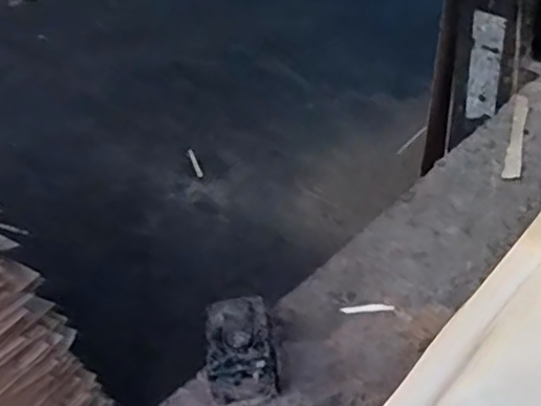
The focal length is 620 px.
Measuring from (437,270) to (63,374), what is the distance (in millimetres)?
782

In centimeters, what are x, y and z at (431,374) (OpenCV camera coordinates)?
(16.4, 17.4, 60.4)

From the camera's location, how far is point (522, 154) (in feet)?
3.09

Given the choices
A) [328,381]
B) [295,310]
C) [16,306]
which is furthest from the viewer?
[16,306]

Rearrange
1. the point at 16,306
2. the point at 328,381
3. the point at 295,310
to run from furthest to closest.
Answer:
the point at 16,306 > the point at 295,310 > the point at 328,381

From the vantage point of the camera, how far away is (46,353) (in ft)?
3.93

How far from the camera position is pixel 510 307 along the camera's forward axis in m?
0.65

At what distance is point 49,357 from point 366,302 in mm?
688

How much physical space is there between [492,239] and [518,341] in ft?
0.76

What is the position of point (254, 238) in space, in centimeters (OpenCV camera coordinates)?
(-4.6, 12.1, 211.9)

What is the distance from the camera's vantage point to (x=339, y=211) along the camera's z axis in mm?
2055

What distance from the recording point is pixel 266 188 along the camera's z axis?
2240 millimetres

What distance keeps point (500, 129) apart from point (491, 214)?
0.21m

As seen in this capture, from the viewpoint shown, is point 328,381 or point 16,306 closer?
point 328,381

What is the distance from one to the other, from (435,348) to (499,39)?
80.6 centimetres

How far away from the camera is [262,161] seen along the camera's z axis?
2.33 m

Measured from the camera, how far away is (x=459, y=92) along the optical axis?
1346 mm

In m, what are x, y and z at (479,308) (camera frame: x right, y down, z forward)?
(0.233, 0.118, 0.657)

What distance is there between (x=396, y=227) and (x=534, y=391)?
0.34 metres

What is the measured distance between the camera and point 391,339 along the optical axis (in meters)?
0.72

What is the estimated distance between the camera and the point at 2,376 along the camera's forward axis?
113.1cm

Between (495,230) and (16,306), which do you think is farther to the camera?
(16,306)
